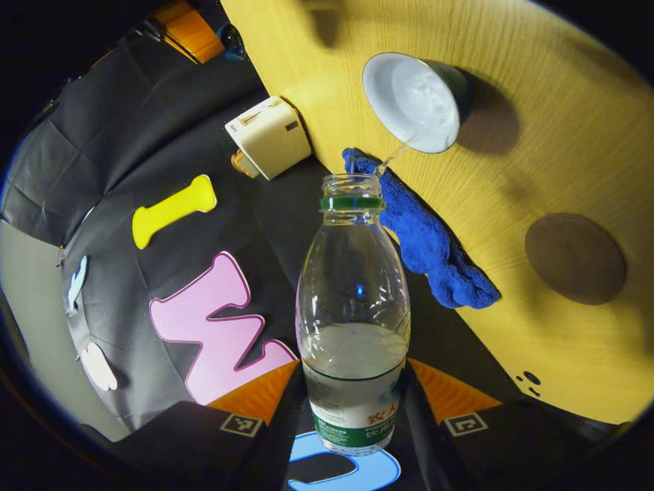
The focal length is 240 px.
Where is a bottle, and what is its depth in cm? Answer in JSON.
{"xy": [352, 320], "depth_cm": 9.9}
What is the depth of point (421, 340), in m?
0.422
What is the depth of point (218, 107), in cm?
45.7
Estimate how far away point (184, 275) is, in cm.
46.7
